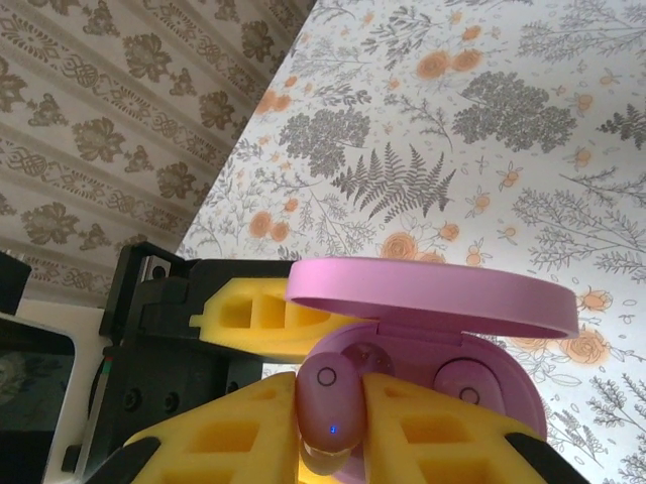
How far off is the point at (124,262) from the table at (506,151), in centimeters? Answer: Approximately 37.7 cm.
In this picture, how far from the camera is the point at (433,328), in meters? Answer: Close to 0.099 m.
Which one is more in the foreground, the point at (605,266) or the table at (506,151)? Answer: The point at (605,266), it seems.
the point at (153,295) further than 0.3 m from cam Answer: no
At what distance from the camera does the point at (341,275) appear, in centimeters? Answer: Close to 7.2 cm.
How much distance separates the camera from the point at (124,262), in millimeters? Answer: Roughly 142 mm from the viewpoint.
